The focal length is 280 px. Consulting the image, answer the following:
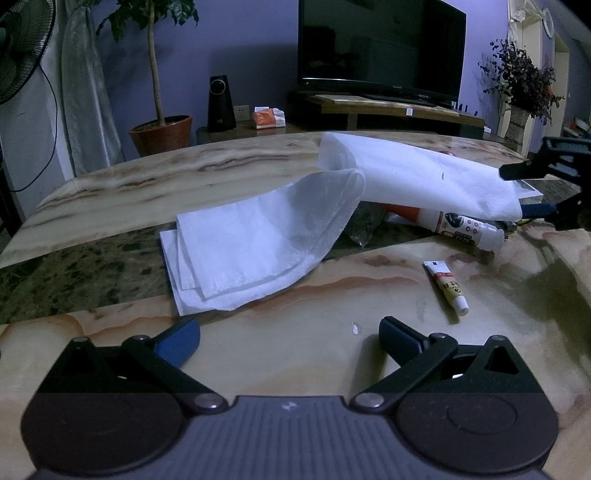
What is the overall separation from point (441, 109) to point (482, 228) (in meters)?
1.403

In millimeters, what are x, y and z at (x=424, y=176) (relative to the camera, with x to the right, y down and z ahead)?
(121, -70, 221)

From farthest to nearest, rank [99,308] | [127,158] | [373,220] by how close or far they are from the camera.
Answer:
1. [127,158]
2. [373,220]
3. [99,308]

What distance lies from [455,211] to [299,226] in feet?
0.484

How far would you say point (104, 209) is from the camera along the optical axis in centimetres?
28.7

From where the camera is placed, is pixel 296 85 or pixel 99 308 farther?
pixel 296 85

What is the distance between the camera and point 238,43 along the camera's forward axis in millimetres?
1028

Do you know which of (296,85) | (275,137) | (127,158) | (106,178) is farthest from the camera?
(296,85)

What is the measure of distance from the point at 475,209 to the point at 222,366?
25.7cm

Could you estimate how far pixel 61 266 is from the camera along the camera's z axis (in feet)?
0.657

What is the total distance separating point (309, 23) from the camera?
0.843m

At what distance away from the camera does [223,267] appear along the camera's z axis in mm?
187

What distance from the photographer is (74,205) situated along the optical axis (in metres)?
0.307

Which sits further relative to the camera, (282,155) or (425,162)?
(282,155)

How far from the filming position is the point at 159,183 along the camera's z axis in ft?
1.101

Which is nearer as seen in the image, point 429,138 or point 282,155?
point 282,155

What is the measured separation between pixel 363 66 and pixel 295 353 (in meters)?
1.332

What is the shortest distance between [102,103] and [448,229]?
3.780 feet

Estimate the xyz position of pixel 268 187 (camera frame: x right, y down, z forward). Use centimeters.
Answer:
(-2.6, -7.8, 31.2)

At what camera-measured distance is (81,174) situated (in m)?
0.818

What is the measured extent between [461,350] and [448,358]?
0.010 metres

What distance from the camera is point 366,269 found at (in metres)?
0.199

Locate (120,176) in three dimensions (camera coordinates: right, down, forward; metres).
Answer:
(-0.278, -0.127, 0.373)
